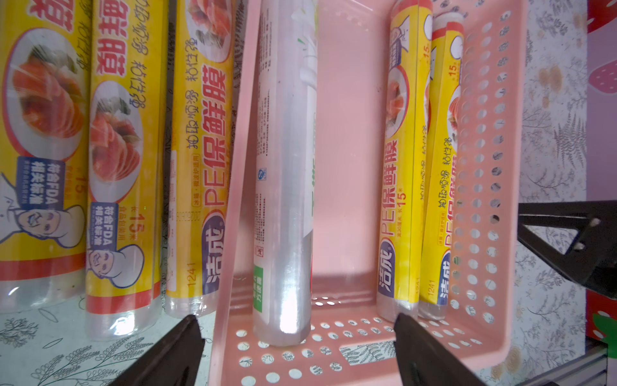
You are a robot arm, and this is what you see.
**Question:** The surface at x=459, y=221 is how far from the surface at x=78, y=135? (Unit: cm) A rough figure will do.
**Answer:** 33 cm.

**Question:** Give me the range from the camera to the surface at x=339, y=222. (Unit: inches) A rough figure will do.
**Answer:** 9 in.

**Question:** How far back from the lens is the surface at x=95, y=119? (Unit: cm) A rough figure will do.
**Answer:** 13 cm.

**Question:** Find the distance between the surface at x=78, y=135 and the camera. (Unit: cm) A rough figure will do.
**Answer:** 13 cm.

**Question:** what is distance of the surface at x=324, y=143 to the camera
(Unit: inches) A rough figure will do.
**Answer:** 9 in.

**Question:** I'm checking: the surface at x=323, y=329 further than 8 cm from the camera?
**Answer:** Yes.

